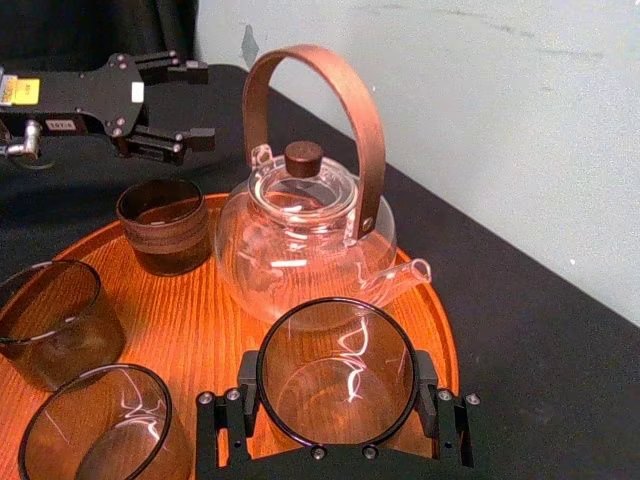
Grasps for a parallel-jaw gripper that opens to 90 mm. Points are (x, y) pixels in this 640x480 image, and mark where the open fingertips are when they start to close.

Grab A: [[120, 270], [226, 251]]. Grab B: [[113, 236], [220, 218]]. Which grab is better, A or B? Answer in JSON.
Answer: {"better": "B", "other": "slips"}

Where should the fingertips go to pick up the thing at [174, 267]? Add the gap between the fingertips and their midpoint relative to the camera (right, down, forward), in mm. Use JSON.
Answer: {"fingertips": [[112, 241], [219, 216]], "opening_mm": 90, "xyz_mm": [-134, -15, 341]}

